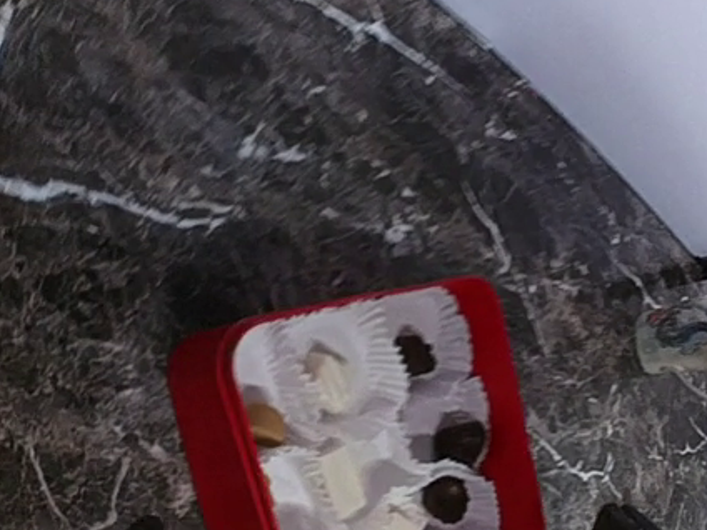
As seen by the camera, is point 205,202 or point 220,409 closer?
point 220,409

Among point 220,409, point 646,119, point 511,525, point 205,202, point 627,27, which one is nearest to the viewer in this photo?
point 220,409

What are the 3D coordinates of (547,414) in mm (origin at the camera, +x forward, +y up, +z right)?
(448, -125, 161)

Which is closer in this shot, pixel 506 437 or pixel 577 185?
pixel 506 437

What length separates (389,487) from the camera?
0.966 feet

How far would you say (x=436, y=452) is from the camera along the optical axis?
33.0 cm

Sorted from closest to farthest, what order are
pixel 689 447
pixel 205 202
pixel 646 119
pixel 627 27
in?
pixel 205 202
pixel 627 27
pixel 646 119
pixel 689 447

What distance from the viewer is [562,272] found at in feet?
1.68

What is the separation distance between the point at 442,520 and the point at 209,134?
261 millimetres

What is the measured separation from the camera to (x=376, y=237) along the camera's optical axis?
0.36m

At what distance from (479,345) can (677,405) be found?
1.627 ft

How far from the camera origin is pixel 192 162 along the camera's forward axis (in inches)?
11.23

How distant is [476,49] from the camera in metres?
0.50

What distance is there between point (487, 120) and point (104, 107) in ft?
1.09

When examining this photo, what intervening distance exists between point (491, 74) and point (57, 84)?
39.1 centimetres

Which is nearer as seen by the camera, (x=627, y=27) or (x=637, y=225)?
(x=627, y=27)

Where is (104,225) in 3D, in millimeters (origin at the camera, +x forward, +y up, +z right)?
(248, 17, -115)

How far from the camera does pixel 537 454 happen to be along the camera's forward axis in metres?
0.43

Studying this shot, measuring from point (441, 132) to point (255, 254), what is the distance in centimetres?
20.2

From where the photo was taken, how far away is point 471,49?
1.623ft

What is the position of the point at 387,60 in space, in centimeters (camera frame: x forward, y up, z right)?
(40.9, 15.2, 2.5)

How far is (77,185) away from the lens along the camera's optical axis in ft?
0.79

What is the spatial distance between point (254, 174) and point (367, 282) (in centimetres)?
9.5
